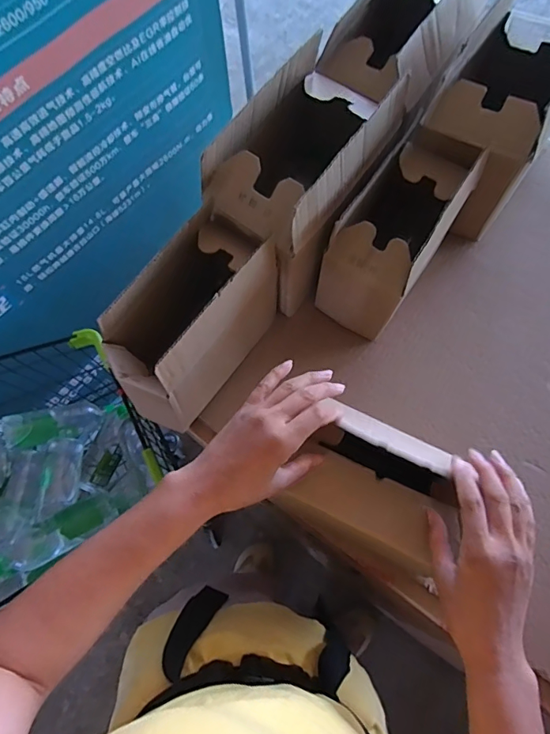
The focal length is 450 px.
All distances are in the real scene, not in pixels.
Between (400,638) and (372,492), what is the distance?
0.82 metres

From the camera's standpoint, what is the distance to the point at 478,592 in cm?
33.5

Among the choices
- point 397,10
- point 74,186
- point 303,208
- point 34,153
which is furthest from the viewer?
point 74,186

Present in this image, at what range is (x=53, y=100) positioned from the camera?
58.8 centimetres

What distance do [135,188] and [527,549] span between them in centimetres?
77.5

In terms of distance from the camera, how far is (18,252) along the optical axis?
0.71 m

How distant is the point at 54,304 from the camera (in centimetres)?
83.9

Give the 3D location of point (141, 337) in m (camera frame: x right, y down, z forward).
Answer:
(-0.144, -0.032, 0.487)

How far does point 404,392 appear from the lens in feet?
1.91

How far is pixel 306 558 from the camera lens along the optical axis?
3.711 ft

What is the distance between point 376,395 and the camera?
583 millimetres

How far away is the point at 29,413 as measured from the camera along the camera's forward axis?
2.726 ft

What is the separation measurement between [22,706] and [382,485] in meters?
0.31

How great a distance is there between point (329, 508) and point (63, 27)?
627 millimetres

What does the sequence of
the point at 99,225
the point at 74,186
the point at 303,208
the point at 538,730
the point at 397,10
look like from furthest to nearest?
the point at 99,225 > the point at 74,186 > the point at 397,10 > the point at 303,208 > the point at 538,730

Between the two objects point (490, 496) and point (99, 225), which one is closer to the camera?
point (490, 496)

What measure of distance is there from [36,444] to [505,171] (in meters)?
0.86

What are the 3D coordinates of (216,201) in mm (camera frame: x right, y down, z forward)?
(-60, -172, 469)

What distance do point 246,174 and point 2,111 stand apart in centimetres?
34.1

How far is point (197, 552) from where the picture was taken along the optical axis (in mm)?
1211

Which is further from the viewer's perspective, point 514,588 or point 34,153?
point 34,153

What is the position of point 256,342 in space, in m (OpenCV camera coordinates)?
(-0.024, -0.032, 0.595)

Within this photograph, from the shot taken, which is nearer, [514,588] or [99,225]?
[514,588]
